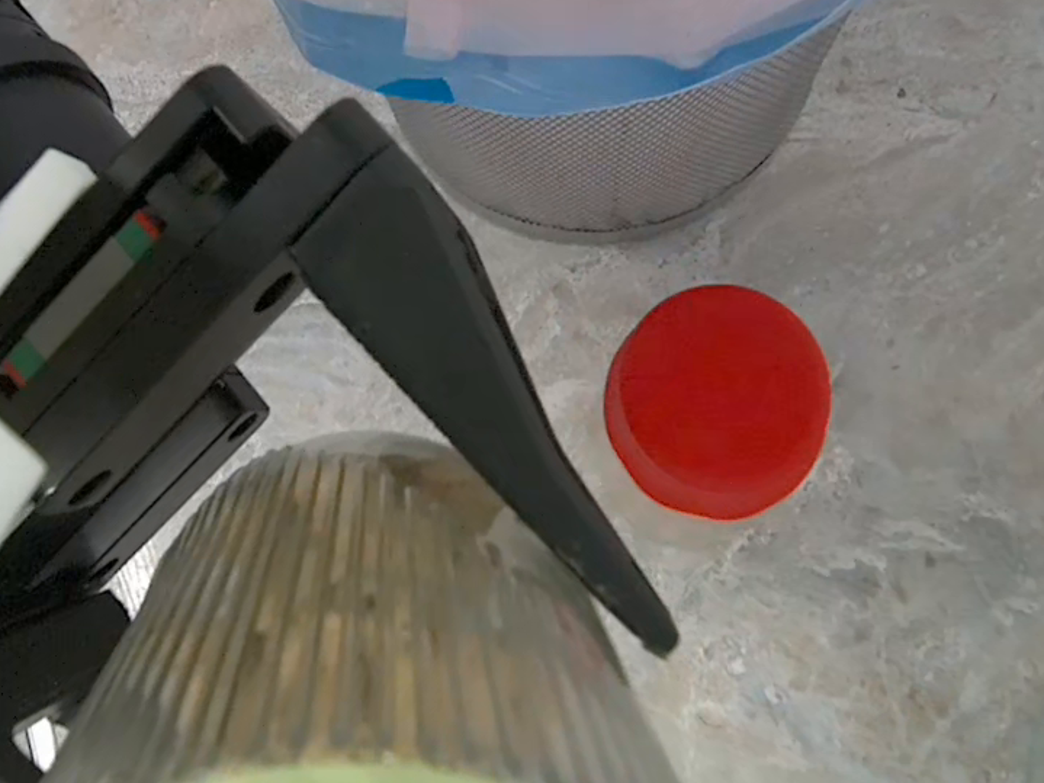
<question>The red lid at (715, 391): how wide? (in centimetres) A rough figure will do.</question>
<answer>7</answer>
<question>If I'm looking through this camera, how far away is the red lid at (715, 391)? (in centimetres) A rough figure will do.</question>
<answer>32</answer>
